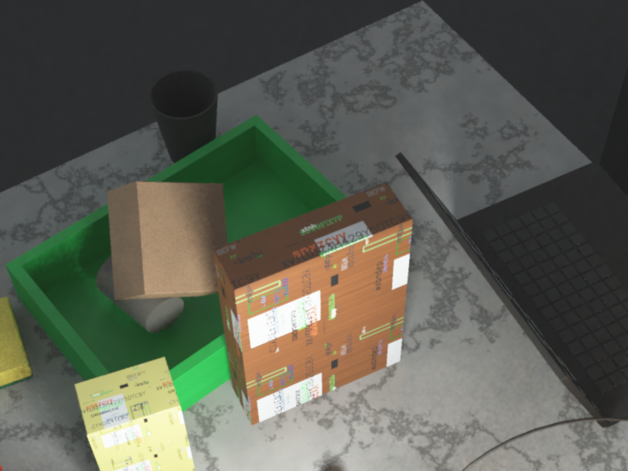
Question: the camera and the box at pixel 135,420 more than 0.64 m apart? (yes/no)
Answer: Yes.

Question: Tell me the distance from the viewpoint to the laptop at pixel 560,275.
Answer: 1.39 m.

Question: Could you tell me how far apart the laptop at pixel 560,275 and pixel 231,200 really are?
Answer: 0.44 m.

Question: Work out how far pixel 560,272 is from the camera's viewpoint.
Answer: 1.40 m.

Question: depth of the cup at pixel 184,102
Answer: 1.52 m.

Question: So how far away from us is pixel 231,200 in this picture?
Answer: 1.49 m.

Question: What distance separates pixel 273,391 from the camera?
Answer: 1.25 m.

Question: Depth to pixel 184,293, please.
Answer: 1.27 m.

